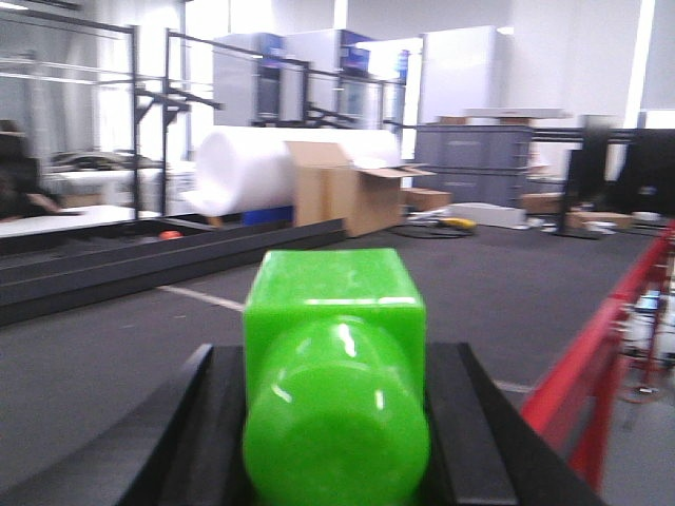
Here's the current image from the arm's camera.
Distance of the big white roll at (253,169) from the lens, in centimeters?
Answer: 198 cm
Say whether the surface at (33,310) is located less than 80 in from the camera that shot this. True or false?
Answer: True
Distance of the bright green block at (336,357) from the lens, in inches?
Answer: 4 in
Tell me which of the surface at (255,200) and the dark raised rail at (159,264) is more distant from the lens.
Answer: The surface at (255,200)
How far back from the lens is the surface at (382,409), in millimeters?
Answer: 86 mm
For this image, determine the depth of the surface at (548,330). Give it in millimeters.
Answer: 1027 mm
